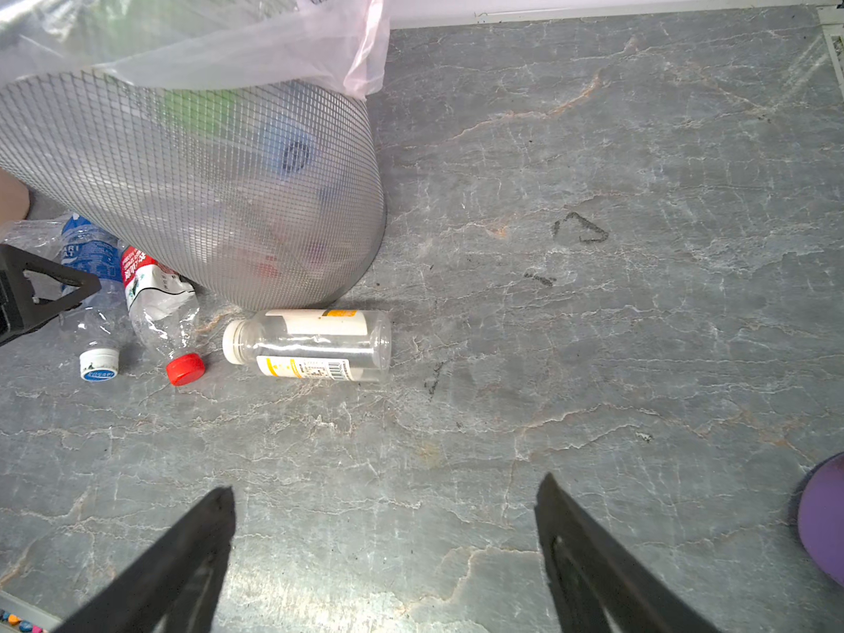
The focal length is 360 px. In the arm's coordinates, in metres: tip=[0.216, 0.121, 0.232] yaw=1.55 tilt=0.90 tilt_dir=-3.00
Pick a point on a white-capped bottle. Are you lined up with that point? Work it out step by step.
White-capped bottle: at (300, 344)
Where the gripper would land if it went straight down: (434, 482)
Gap right in the image ≈ -0.103 m
Gap up in the image ≈ 0.102 m
Image right, in the arm's axes = (cos(yaw), sin(yaw)) = (cos(1.55), sin(1.55)) = (0.021, 1.000)
Image up, in the arm's axes = (-sin(yaw), cos(yaw)) = (-1.000, 0.021)
Move = gap right × image right + gap up × image up = -0.103 × (0.021, 1.000) + 0.102 × (-1.000, 0.021) = (-0.104, -0.101) m
Goal = tip + move = (0.216, 0.121) + (-0.104, -0.101) = (0.112, 0.020) m
Length of the move = √((-0.104)² + (-0.101)²) = 0.145 m
Lined up (within 0.02 m)? 0.145 ≥ 0.02, so no
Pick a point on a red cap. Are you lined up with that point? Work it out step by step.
Red cap: at (184, 370)
Where the gripper would land if it went straight down: (434, 482)
Gap right in the image ≈ -0.234 m
Gap up in the image ≈ 0.094 m
Image right, in the arm's axes = (cos(yaw), sin(yaw)) = (cos(1.55), sin(1.55)) = (0.021, 1.000)
Image up, in the arm's axes = (-sin(yaw), cos(yaw)) = (-1.000, 0.021)
Move = gap right × image right + gap up × image up = -0.234 × (0.021, 1.000) + 0.094 × (-1.000, 0.021) = (-0.099, -0.232) m
Goal = tip + move = (0.216, 0.121) + (-0.099, -0.232) = (0.117, -0.111) m
Length of the move = √((-0.099)² + (-0.232)²) = 0.252 m
Lined up (within 0.02 m)? 0.252 ≥ 0.02, so no
